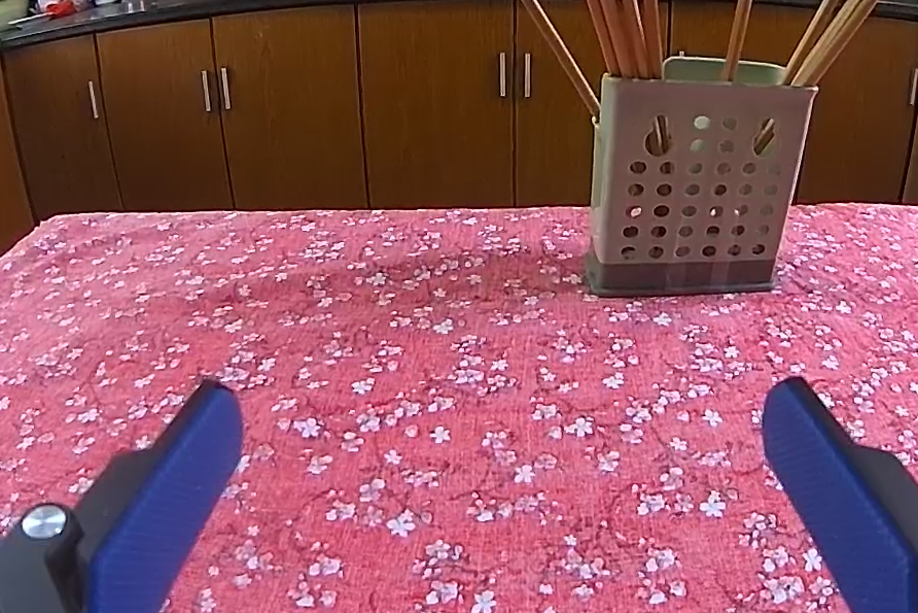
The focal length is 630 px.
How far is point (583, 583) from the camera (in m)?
0.21
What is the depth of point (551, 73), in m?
1.54
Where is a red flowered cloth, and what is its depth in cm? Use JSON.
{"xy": [505, 598], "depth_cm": 20.5}
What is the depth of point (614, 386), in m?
0.32
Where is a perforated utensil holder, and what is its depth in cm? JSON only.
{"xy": [694, 157], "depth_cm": 37.1}
